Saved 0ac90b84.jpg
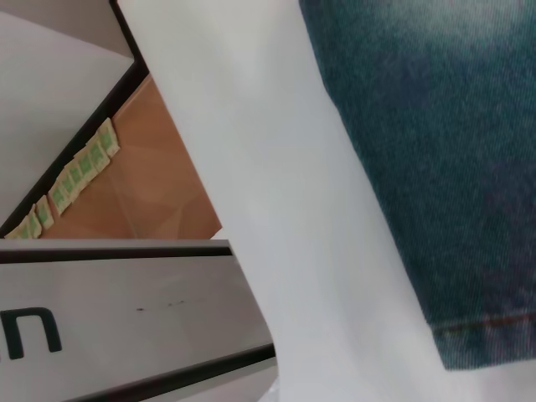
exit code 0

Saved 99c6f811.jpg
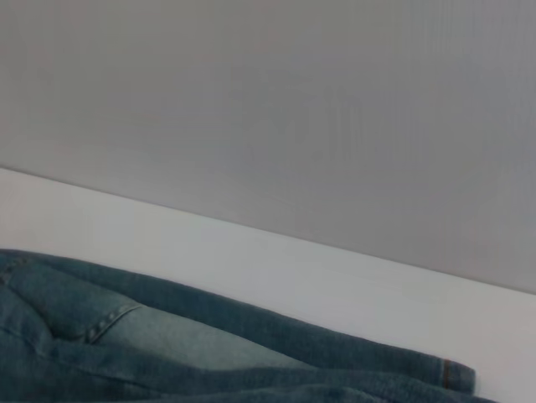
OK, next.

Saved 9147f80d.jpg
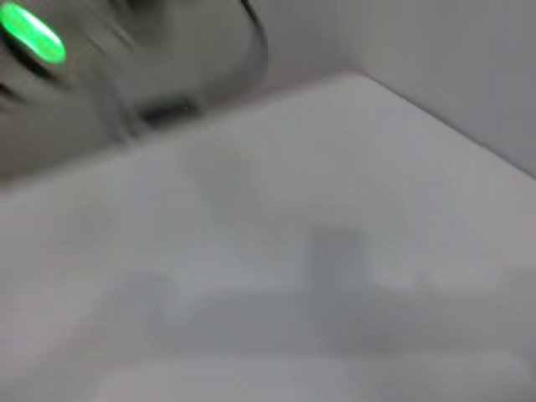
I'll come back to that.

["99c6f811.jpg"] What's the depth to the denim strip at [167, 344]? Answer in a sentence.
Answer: The denim strip at [167, 344] appears at a camera distance of 288 millimetres.
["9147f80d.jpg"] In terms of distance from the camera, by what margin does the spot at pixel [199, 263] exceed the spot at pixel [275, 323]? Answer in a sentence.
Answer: The spot at pixel [199, 263] sits deeper in the scene than the spot at pixel [275, 323], by 58 millimetres.
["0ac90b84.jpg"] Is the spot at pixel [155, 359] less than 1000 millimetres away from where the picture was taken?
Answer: Yes.
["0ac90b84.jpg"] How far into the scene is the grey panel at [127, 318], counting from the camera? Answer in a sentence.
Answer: Looking through the camera, the grey panel at [127, 318] is about 486 millimetres away.
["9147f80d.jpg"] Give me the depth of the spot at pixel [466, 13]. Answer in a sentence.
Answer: As far as I can tell, the spot at pixel [466, 13] is 421 millimetres from the camera.
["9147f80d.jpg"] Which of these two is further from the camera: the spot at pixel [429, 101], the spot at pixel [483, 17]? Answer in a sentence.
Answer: From the camera's viewpoint, the farther of the spot at pixel [429, 101] and the spot at pixel [483, 17] is the spot at pixel [429, 101].
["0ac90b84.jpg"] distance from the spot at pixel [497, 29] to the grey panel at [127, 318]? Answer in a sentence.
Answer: The vector from the spot at pixel [497, 29] to the grey panel at [127, 318] has a length of 406 millimetres.
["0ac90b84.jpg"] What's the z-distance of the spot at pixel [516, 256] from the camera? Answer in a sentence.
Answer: Seen from the camera, the spot at pixel [516, 256] lies at a depth of 191 millimetres.
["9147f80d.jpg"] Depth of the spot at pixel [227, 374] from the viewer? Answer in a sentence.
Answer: The range from the camera to the spot at pixel [227, 374] is 339 millimetres.
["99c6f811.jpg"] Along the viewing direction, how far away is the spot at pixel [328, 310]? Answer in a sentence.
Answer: Seen from the camera, the spot at pixel [328, 310] lies at a depth of 341 millimetres.
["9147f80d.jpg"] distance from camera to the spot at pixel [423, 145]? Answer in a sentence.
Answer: Seen from the camera, the spot at pixel [423, 145] lies at a depth of 507 millimetres.
